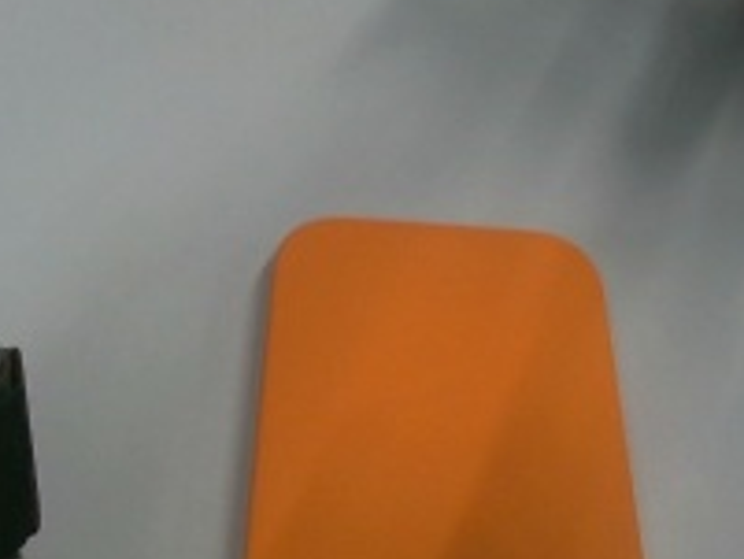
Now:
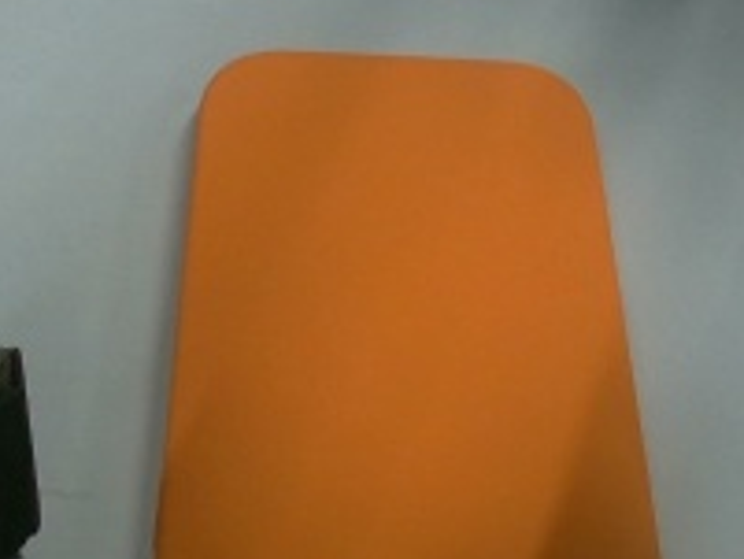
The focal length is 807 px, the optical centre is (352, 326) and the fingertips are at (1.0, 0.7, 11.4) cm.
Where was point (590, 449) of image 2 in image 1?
out of view
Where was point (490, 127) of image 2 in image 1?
[515, 286]
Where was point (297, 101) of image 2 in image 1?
[356, 261]
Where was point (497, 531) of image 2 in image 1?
out of view
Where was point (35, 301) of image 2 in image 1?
[132, 427]
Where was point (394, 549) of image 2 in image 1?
out of view
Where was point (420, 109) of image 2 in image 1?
[456, 269]
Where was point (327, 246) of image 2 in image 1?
[380, 382]
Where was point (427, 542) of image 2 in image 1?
out of view
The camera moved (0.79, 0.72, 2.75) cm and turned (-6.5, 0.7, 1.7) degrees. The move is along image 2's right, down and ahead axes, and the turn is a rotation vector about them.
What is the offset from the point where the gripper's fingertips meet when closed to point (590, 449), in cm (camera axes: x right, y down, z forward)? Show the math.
Match in image 1: out of view, so can't triangulate
Estimated depth ≈ 12.4 cm
Right of the camera = (x - centre x) * depth / focal length = (590 - 352) * 12.4 / 807 = 3.7 cm
Down from the camera = (y - centre y) * depth / focal length = (449 - 326) * 12.4 / 807 = 1.9 cm
From the fingertips = (right, down, depth) - fingertips = (3.7, 1.9, 12.4) - (1.0, 0.7, 11.4) = (2.7, 1.2, 1.0) cm
Between the fingers? maybe
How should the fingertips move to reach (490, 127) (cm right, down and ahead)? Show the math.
Match in image 1: (515, 286)
Lens distortion: small
Corrected for the turn = (515, 286) rotated by (6.5, -0.7, -1.7) degrees = (504, 189)
Parallax in y = 189 - 127 = 62 px
Pixels from centre = 189 - 326 = -137 px
Depth = (focal length * move down - pixels from centre * move ahead) / parallax = (807 * 0.72 - (-137) * 2.75) / 62 = (581.04 - (-376.75)) / 62 = 957.79 / 62 = 15.4 cm
Right of the camera = (x - centre x) * depth / focal length = (490 - 352) * 15.4 / 807 = 2.6 cm
Down from the camera = (y - centre y) * depth / focal length = (127 - 326) * 15.4 / 807 = -3.8 cm
From the fingertips = (right, down, depth) - fingertips = (2.6, -3.8, 15.4) - (1.0, 0.7, 11.4) = (1.6, -4.5, 4.0) cm
Between the fingers? no
